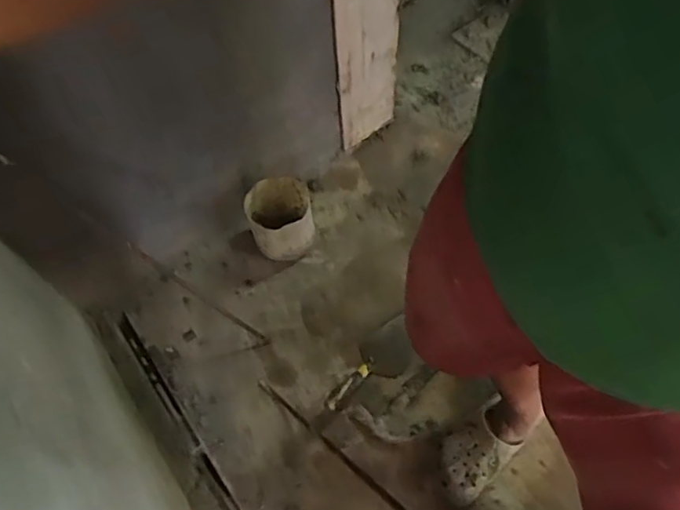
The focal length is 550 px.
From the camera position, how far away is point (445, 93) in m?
1.703

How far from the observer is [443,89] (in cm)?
171.1

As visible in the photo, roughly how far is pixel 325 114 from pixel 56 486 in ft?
3.660

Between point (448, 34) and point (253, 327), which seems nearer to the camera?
point (253, 327)

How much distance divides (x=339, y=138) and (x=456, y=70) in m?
0.486

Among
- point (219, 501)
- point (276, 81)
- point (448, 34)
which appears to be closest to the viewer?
point (219, 501)

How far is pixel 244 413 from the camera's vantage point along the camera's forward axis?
49.09 inches

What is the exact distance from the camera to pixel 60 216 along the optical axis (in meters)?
1.181

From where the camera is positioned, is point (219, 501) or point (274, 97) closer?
point (219, 501)

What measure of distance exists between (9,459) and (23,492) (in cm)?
3.7

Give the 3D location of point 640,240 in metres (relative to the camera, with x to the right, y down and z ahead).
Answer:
(0.145, -0.007, 0.273)

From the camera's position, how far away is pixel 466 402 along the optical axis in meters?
1.196

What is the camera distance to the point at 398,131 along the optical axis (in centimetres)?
164.1

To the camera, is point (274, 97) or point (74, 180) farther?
point (274, 97)

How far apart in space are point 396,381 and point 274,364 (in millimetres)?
289

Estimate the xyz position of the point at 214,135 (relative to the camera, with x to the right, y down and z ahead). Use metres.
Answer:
(-0.293, -0.279, 1.270)

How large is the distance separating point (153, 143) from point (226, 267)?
36.8 cm

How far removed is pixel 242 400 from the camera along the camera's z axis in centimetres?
126.3

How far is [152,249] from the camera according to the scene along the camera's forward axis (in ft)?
4.563

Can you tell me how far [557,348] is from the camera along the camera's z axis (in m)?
0.373

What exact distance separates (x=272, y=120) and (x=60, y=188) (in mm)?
513

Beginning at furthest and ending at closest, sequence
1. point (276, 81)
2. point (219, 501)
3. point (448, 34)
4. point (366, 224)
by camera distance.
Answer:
1. point (448, 34)
2. point (366, 224)
3. point (276, 81)
4. point (219, 501)

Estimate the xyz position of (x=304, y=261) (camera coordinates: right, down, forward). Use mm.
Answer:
(-91, 17, 1414)
